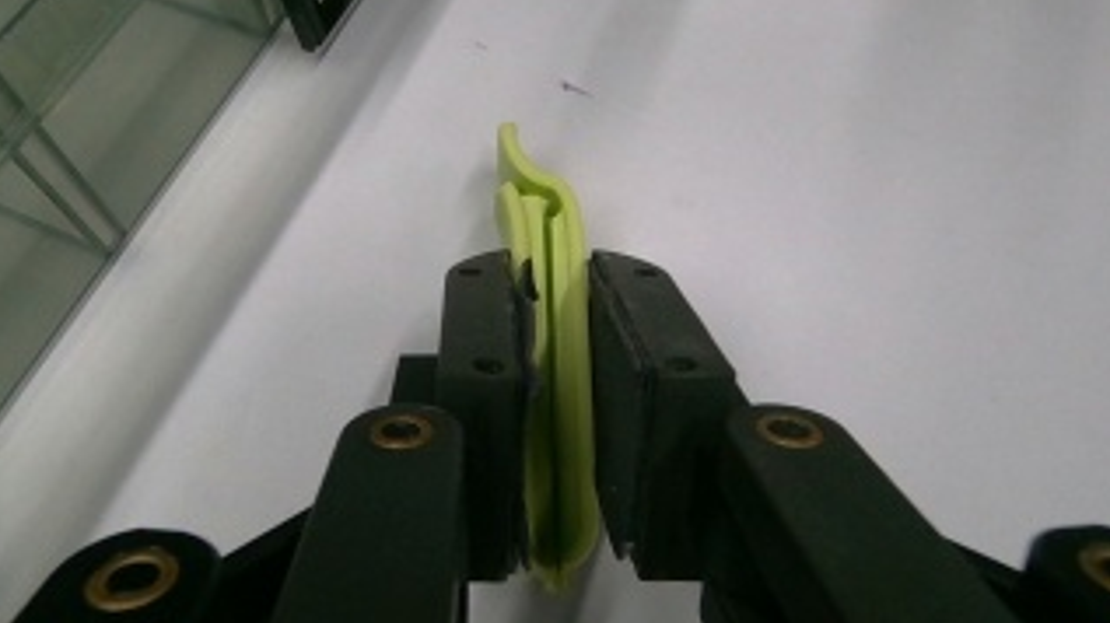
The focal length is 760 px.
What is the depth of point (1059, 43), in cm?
14.1
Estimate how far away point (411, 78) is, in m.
0.135
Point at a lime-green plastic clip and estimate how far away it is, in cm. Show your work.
Pixel: (540, 218)
Edges: (536, 170), (574, 571)
Size in pixels = sqrt((574 - 536)^2 + (571 - 170)^2) = 403 px
Actual size: about 5.4 cm
Distance from the camera = focal length * actual size / size in pixels = 760 * 5.4 / 403 = 10.2 cm
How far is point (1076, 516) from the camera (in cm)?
10.6
